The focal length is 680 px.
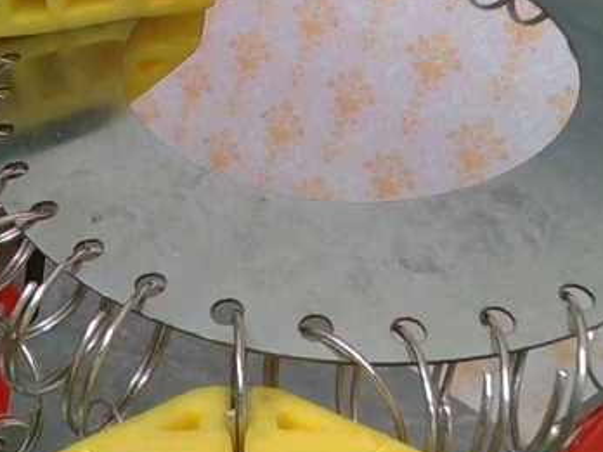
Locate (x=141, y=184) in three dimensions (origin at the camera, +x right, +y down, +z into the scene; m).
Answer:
(-0.026, -0.007, 0.109)

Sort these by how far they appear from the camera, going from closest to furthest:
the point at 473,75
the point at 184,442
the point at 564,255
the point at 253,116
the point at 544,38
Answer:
the point at 184,442 < the point at 564,255 < the point at 544,38 < the point at 473,75 < the point at 253,116

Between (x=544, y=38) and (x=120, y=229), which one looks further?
(x=544, y=38)

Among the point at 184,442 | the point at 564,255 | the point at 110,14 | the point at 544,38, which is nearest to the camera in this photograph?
the point at 184,442

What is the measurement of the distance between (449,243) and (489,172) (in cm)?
56.0

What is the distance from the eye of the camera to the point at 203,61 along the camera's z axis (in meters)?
0.810

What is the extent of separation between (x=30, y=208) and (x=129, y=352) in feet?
1.624

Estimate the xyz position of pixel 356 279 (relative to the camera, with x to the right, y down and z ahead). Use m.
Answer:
(0.007, 0.007, 0.095)

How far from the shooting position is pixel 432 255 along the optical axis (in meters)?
0.099

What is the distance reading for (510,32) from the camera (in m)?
0.607

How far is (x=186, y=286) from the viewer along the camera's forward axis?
0.095m

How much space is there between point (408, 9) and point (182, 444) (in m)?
0.636

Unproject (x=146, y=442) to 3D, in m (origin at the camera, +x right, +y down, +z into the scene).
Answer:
(-0.017, 0.024, 0.075)

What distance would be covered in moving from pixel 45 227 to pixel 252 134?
0.690 metres

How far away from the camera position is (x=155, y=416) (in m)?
0.082

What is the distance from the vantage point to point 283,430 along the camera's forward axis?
0.080 meters

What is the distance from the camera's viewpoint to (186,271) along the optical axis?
96mm

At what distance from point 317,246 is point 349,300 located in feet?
0.033

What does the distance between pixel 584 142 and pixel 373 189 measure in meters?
0.591

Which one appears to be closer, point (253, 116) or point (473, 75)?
point (473, 75)

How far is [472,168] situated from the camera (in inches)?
25.41

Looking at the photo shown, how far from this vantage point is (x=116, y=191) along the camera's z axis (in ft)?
0.354

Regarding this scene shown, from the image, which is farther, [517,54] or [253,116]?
[253,116]
